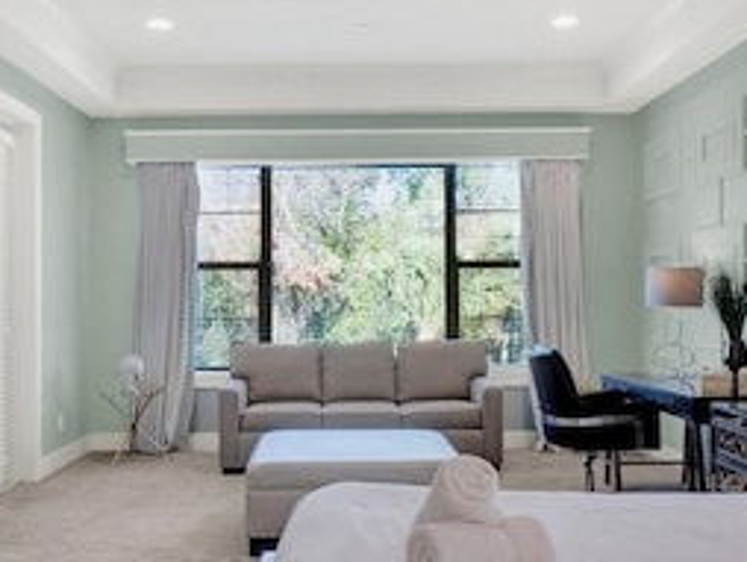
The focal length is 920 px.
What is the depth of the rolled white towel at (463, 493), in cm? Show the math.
Edges: (417, 513), (501, 513)
Physical span ≈ 17.3 cm
Apparent span = 501 − 417 = 84 px
Distance from the camera = focal length × physical span ÷ apparent span = 920 × 17.3 ÷ 84 = 189.5 cm
